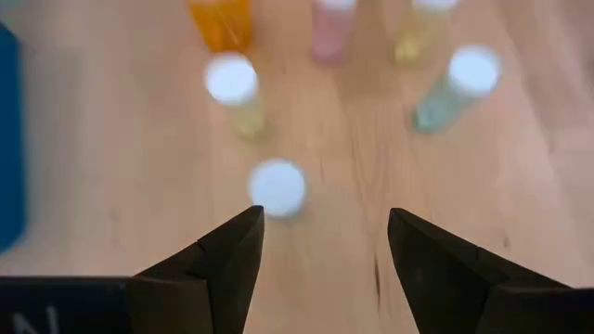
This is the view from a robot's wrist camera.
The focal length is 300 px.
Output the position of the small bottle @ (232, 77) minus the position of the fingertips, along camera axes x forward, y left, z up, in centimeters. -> (4.2, 4.4, 6.6)
